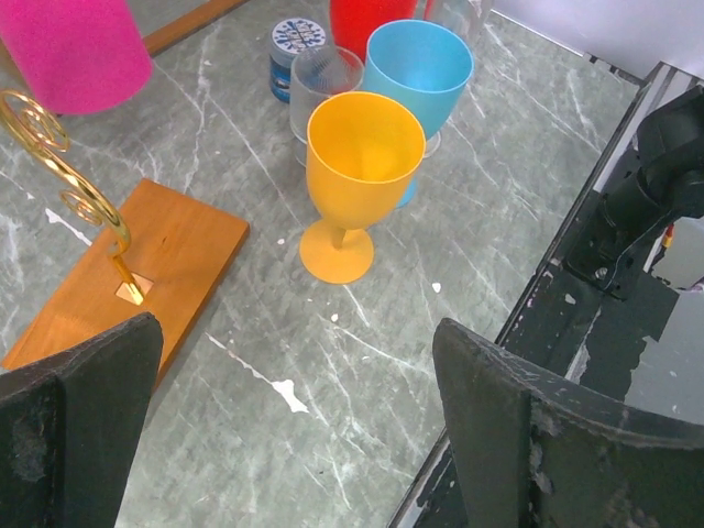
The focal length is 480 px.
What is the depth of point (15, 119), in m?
0.25
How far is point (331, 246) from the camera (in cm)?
46.8
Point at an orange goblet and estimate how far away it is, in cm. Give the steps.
Pixel: (363, 129)
Edges: (308, 184), (404, 191)
Apparent span = √((404 - 308)² + (191 - 184)²) = 96 px
Real span ≈ 6.8 cm
Distance from the camera = focal length · real span / apparent span = 480 · 6.8 / 96 = 34.0 cm
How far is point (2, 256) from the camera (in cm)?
44.5
